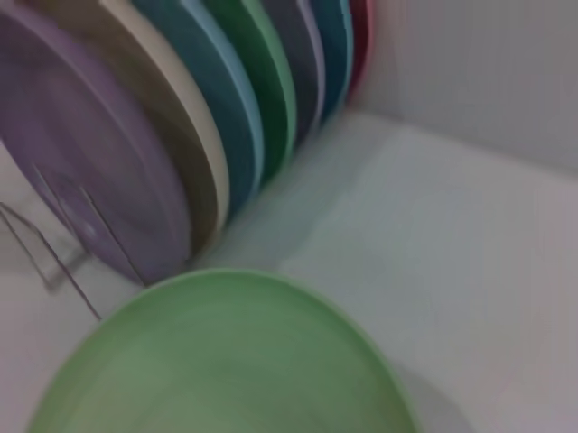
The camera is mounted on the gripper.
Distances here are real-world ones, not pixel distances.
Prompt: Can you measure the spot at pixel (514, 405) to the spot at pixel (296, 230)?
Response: 19.0cm

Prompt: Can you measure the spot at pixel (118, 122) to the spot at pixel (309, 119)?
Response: 15.5cm

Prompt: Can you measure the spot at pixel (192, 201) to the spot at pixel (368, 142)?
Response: 19.4cm

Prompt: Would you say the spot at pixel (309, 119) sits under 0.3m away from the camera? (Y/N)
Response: N

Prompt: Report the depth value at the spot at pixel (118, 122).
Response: 27.2cm

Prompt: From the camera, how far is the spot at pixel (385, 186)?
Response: 44.0cm

